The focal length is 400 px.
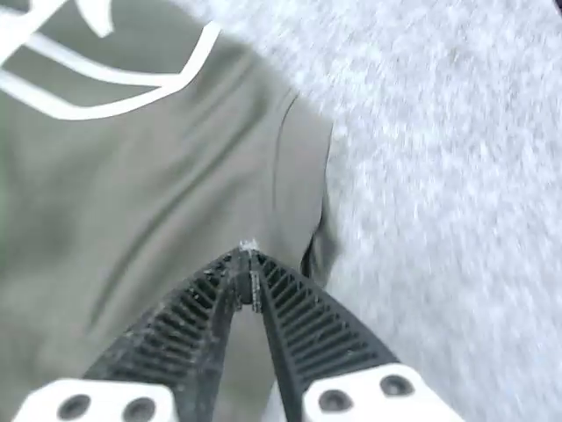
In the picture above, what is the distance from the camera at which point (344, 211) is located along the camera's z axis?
220 mm

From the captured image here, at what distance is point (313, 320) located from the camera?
0.086m

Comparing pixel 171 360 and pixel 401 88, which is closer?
pixel 171 360

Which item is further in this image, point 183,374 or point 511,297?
point 511,297

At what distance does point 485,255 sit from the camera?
0.234 m

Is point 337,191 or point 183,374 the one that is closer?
point 183,374

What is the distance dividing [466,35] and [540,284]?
154mm

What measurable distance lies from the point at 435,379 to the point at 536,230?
0.108 m

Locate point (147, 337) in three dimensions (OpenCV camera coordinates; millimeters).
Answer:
(-26, 25, 79)

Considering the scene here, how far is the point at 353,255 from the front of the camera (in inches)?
8.60

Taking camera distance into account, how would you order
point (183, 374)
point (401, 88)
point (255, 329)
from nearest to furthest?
point (183, 374), point (255, 329), point (401, 88)

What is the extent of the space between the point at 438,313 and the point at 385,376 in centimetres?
17.3

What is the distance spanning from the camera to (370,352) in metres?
0.077

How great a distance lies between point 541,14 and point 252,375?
0.275 metres

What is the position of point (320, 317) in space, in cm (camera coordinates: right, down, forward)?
(0.9, 2.3, 8.6)

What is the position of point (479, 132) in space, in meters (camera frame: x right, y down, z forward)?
(0.120, -0.045, 0.237)

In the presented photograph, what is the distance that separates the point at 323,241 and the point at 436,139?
0.296 feet

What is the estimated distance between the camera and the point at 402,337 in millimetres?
216

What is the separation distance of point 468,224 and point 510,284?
0.044m

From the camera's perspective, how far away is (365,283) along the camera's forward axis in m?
0.218

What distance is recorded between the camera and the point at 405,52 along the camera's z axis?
0.231 metres

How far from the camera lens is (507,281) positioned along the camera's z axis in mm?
235

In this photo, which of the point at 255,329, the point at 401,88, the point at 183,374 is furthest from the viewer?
the point at 401,88
